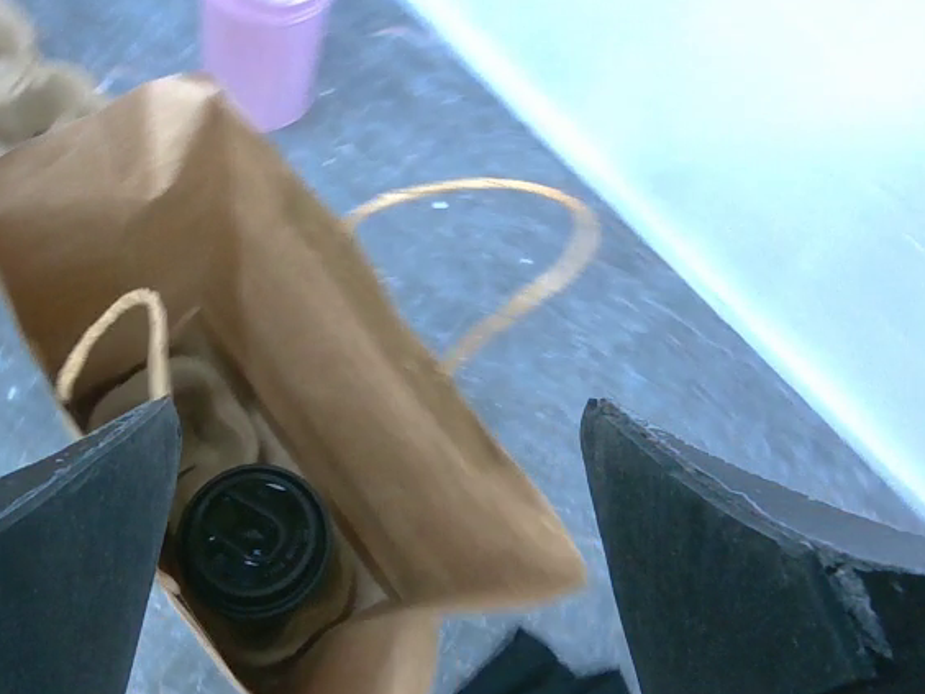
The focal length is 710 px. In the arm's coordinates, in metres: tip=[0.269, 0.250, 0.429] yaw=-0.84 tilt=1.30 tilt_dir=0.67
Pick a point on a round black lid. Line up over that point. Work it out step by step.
Round black lid: pixel (253, 529)
Going straight down, the gripper lands at: (267, 554)
Offset right in the picture ≈ -0.009 m
Offset up in the picture ≈ 0.014 m
Picture right, in the arm's axes = (cos(yaw), sin(yaw)) = (cos(-0.84), sin(-0.84)) = (0.667, -0.745)
Picture up, in the arm's axes = (-sin(yaw), cos(yaw)) = (0.745, 0.667)
Move = offset right × picture right + offset up × picture up = -0.009 × (0.667, -0.745) + 0.014 × (0.745, 0.667) = (0.004, 0.016) m
Goal = tip + move = (0.269, 0.250) + (0.004, 0.016) = (0.273, 0.266) m
Distance to move = √(0.004² + 0.016²) = 0.016 m
Lined up before the move (within 0.02 m)? 0.016 < 0.02, so yes
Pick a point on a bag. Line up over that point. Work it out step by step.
Bag: pixel (151, 200)
Going straight down, the gripper lands at: (267, 554)
Offset right in the picture ≈ -0.074 m
Offset up in the picture ≈ 0.144 m
Picture right, in the arm's axes = (cos(yaw), sin(yaw)) = (cos(-0.84), sin(-0.84)) = (0.667, -0.745)
Picture up, in the arm's axes = (-sin(yaw), cos(yaw)) = (0.745, 0.667)
Move = offset right × picture right + offset up × picture up = -0.074 × (0.667, -0.745) + 0.144 × (0.745, 0.667) = (0.058, 0.151) m
Goal = tip + move = (0.269, 0.250) + (0.058, 0.151) = (0.327, 0.401) m
Distance to move = √(0.058² + 0.151²) = 0.162 m
Lined up before the move (within 0.02 m)? 0.162 ≥ 0.02, so no
